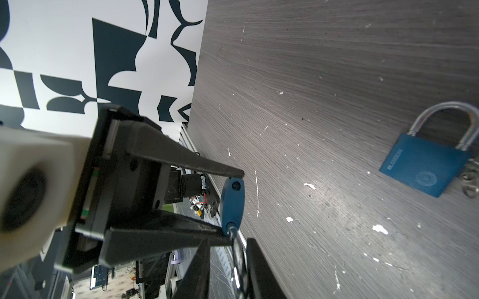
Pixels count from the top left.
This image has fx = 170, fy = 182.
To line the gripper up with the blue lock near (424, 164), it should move 148 mm to the right and 23 mm up.
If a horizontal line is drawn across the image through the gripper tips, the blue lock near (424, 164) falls above it.
